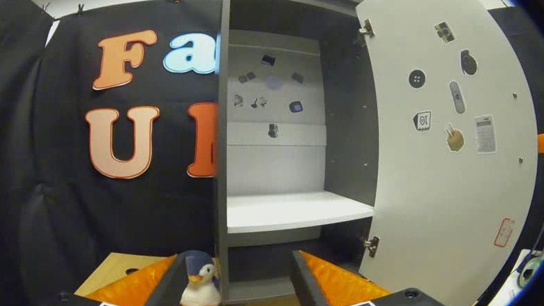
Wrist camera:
camera-to-surface at column 366, row 284 distance - 96 millimeters
closest to lens, the surface at column 93, row 67 or the surface at column 97, row 302 - the surface at column 97, row 302
straight-line distance the surface at column 321, row 137 to the surface at column 328, row 241 - 394 millimeters
